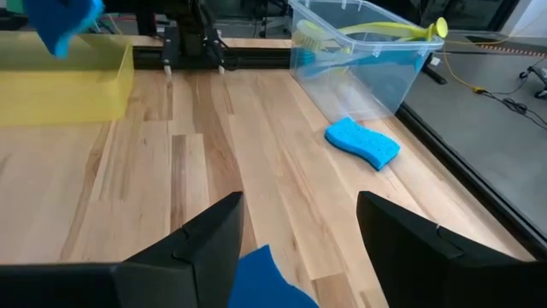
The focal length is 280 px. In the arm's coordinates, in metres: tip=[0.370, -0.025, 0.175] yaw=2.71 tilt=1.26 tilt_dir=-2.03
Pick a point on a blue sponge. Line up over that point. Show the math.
Blue sponge: pixel (363, 142)
Where the gripper would land: below the picture
Offset right in the picture ≈ 0.134 m
Offset up in the picture ≈ 0.275 m
Picture right, in the arm's axes = (cos(yaw), sin(yaw)) = (cos(2.71), sin(2.71)) = (-0.908, 0.418)
Picture up, in the arm's axes = (-sin(yaw), cos(yaw)) = (-0.418, -0.908)
Move = offset right × picture right + offset up × picture up = 0.134 × (-0.908, 0.418) + 0.275 × (-0.418, -0.908) = (-0.237, -0.194) m
Target = tip + move = (0.370, -0.025) + (-0.237, -0.194) = (0.133, -0.219) m
Distance to move = √((-0.237)² + (-0.194)²) = 0.306 m
Lined up already (within 0.02 m)? 0.306 ≥ 0.02, so no
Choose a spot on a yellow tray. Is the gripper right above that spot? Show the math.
Yellow tray: pixel (73, 90)
Where the gripper would land: below the picture
Offset right in the picture ≈ -0.286 m
Offset up in the picture ≈ 0.275 m
Picture right, in the arm's axes = (cos(yaw), sin(yaw)) = (cos(2.71), sin(2.71)) = (-0.908, 0.418)
Picture up, in the arm's axes = (-sin(yaw), cos(yaw)) = (-0.418, -0.908)
Move = offset right × picture right + offset up × picture up = -0.286 × (-0.908, 0.418) + 0.275 × (-0.418, -0.908) = (0.145, -0.369) m
Target = tip + move = (0.370, -0.025) + (0.145, -0.369) = (0.515, -0.394) m
Distance to move = √(0.145² + (-0.369)²) = 0.396 m
Lined up (within 0.02 m)? 0.396 ≥ 0.02, so no
